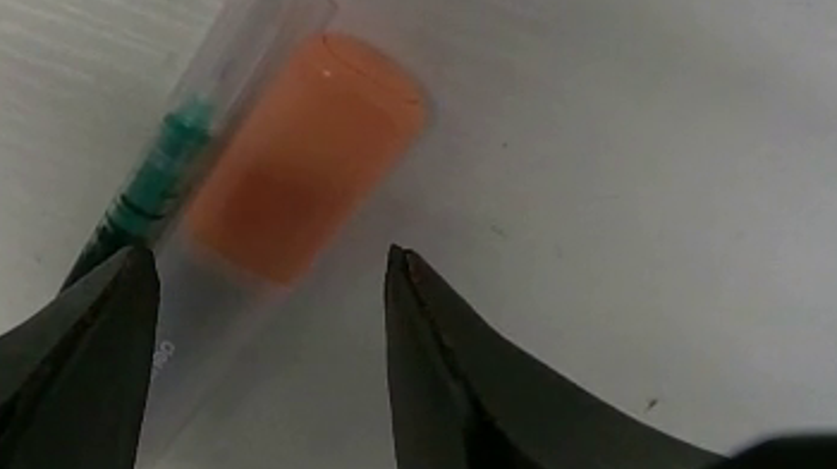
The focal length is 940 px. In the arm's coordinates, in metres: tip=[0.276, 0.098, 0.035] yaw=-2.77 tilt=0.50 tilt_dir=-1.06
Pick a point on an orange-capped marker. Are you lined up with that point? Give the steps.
Orange-capped marker: at (333, 123)
Where the gripper would land: (277, 238)
Offset right in the picture ≈ 0.009 m
Offset up in the picture ≈ 0.019 m
Picture right, in the arm's axes = (cos(yaw), sin(yaw)) = (cos(-2.77), sin(-2.77)) = (-0.932, -0.363)
Picture up, in the arm's axes = (-sin(yaw), cos(yaw)) = (0.363, -0.932)
Move = offset right × picture right + offset up × picture up = 0.009 × (-0.932, -0.363) + 0.019 × (0.363, -0.932) = (-0.001, -0.021) m
Target = tip + move = (0.276, 0.098) + (-0.001, -0.021) = (0.275, 0.077) m
Length of the move = √((-0.001)² + (-0.021)²) = 0.021 m
Lined up (within 0.02 m)? 0.021 ≥ 0.02, so no
